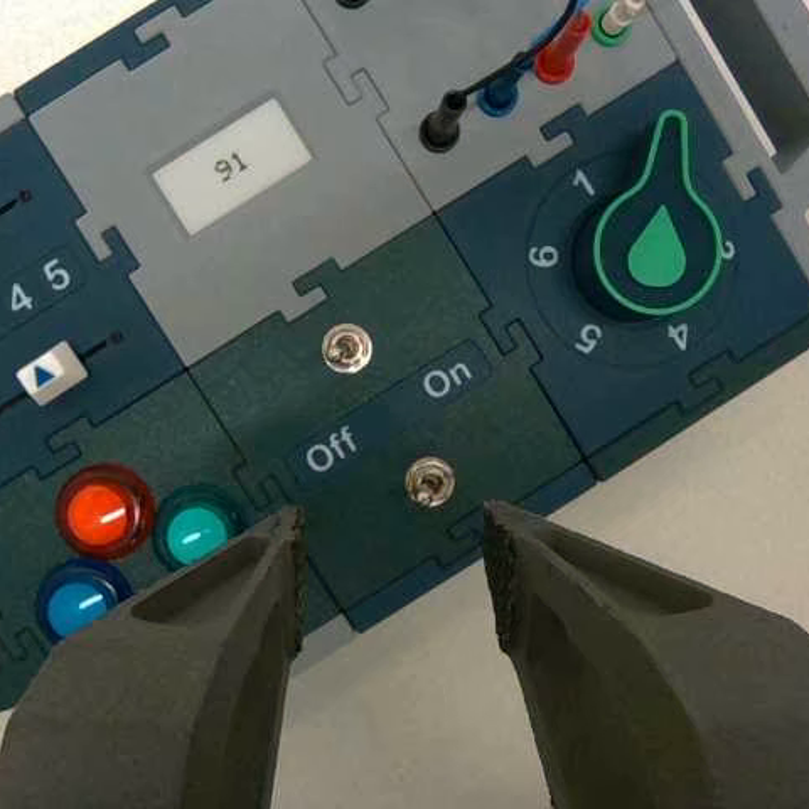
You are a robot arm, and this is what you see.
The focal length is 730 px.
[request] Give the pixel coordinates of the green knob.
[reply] (654, 235)
